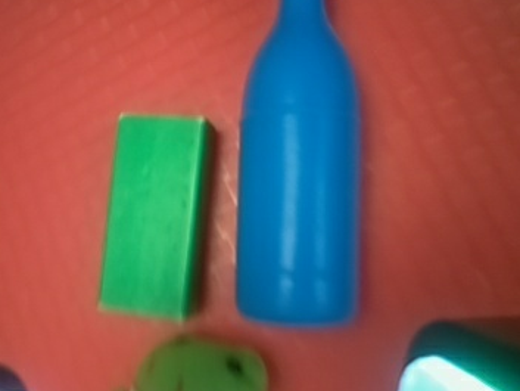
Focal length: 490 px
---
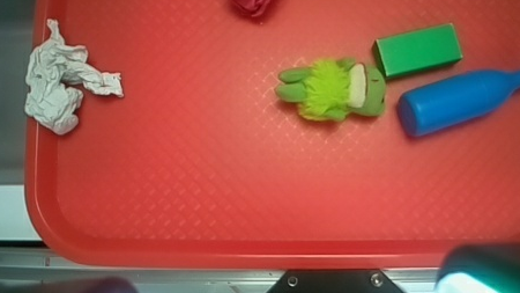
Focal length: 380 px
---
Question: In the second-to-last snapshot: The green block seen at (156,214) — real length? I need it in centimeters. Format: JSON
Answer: {"value_cm": 5.7}

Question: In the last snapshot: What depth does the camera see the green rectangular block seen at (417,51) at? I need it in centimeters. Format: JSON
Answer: {"value_cm": 27.3}

